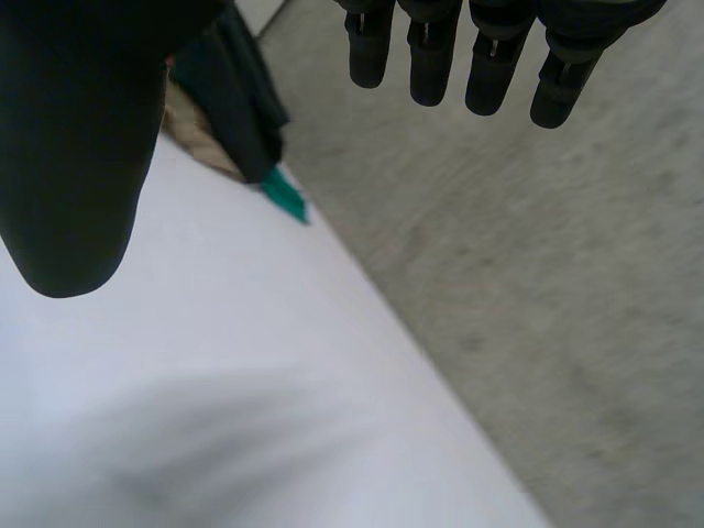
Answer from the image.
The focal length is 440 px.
Taking the spot at pixel (78, 386) as the closer one, how much farther is the spot at pixel (504, 189), in millimeters? Use a full sentence. Answer: From the viewpoint, the spot at pixel (504, 189) is farther than the spot at pixel (78, 386) by approximately 418 mm.
Taking the spot at pixel (183, 220) as the closer one, how much farther is the spot at pixel (635, 303), in millimeters? Use a full sentence. Answer: From the viewpoint, the spot at pixel (635, 303) is farther than the spot at pixel (183, 220) by approximately 121 mm.
Taking the spot at pixel (218, 454) as the closer one, how much farther is the spot at pixel (645, 72), in millimeters? Use a full sentence. Answer: From the viewpoint, the spot at pixel (645, 72) is farther than the spot at pixel (218, 454) by approximately 311 mm.
how far apart the spot at pixel (78, 386) and the spot at pixel (504, 189)
Measure in millimeters. Use a full sentence. Answer: A string stretched from the spot at pixel (78, 386) to the spot at pixel (504, 189) would measure 589 mm.
What distance separates the spot at pixel (218, 454) from the spot at pixel (267, 43), in millimeters? Use a full sentence. Answer: Going straight from the spot at pixel (218, 454) to the spot at pixel (267, 43) covers 909 mm.
What is the depth value of the spot at pixel (267, 43), in millimeters? Use a full sentence. Answer: Along the camera's viewing axis, the spot at pixel (267, 43) is 944 mm out.
Can you measure the spot at pixel (635, 303) to the spot at pixel (645, 72), in millimeters? Use a full sentence. Answer: The straight-line distance between the spot at pixel (635, 303) and the spot at pixel (645, 72) is 309 mm.
